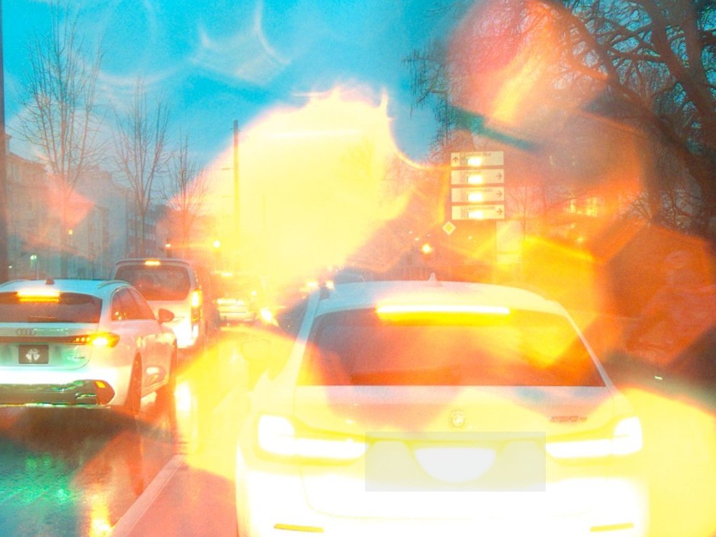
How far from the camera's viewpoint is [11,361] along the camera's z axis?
10.3m

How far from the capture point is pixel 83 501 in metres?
10.3

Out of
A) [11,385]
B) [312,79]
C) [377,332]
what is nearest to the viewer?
[377,332]

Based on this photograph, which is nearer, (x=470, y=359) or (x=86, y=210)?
(x=470, y=359)

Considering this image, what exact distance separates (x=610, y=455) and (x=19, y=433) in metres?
7.40

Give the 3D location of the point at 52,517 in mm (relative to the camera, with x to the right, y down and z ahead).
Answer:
(-2912, 2270, 10258)

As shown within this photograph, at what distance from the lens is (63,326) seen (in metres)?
10.4

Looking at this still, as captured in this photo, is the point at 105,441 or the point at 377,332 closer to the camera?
the point at 377,332

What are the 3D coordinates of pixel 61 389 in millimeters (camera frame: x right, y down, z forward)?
(-2859, 1110, 10393)

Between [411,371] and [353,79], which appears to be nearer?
[411,371]

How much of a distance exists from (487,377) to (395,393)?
1.21ft

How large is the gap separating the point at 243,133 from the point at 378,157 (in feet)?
85.2

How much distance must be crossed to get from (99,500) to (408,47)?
2707cm

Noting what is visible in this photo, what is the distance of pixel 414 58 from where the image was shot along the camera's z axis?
3557cm

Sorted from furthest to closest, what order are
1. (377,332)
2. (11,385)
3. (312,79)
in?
(312,79) → (11,385) → (377,332)

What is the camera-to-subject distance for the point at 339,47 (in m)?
35.6

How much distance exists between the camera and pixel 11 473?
1027 centimetres

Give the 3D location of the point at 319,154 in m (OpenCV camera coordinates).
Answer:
(-1.28, -3.64, 36.04)

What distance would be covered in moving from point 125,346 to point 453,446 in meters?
7.06

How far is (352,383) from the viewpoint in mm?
4242

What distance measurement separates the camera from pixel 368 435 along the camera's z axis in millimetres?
4212

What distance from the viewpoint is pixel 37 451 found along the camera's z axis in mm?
10294

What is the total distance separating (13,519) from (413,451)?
7.14 m
